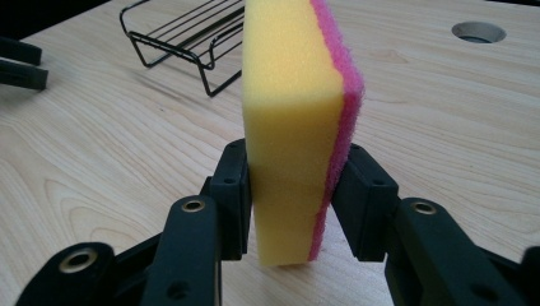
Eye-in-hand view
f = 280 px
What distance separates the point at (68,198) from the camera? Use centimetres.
20.6

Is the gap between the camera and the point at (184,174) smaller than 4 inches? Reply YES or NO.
NO

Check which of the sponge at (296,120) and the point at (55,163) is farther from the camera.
point at (55,163)

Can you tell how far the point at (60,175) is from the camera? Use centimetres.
22.2

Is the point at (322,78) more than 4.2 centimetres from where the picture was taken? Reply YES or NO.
YES

